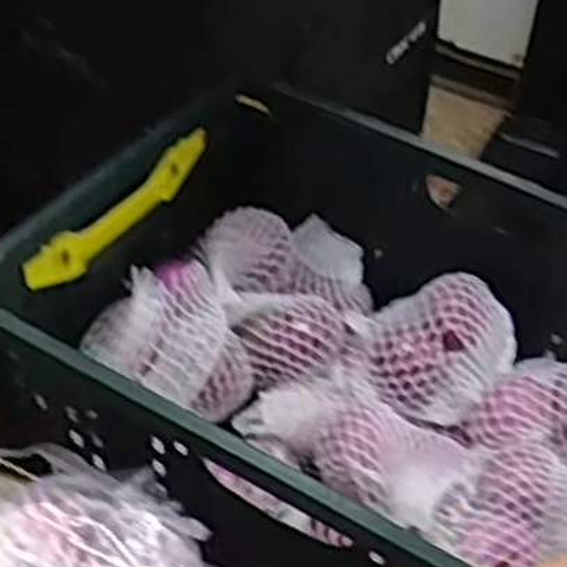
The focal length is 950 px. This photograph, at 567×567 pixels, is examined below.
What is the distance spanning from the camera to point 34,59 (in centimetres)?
105.1

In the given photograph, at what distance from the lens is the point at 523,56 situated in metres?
1.701

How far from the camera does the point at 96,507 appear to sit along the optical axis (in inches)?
23.35

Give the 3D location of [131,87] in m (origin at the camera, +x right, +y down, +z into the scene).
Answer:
(-0.158, -0.207, 1.014)

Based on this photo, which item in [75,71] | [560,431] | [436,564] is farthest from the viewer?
[75,71]

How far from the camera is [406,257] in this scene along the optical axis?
992 millimetres

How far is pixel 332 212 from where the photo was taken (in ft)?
3.293

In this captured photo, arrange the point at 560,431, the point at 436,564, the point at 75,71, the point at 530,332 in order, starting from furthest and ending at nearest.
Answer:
the point at 75,71 > the point at 530,332 > the point at 560,431 > the point at 436,564

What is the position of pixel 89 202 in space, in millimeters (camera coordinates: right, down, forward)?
(-172, -73, 871)

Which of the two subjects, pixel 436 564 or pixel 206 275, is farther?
pixel 206 275

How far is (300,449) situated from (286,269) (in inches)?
7.60

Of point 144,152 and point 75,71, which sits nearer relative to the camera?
point 144,152

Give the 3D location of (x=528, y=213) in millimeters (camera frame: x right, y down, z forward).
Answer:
(216, -61, 818)

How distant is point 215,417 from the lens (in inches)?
35.78

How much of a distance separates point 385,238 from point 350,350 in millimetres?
134

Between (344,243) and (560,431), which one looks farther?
(344,243)

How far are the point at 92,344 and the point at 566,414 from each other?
1.435ft

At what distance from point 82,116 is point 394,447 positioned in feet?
1.741

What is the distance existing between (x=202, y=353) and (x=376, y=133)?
0.262 metres

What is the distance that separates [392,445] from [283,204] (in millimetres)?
327

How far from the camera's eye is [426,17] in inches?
48.88

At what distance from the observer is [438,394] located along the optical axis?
34.93 inches

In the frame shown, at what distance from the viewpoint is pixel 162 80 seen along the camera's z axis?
3.231 feet
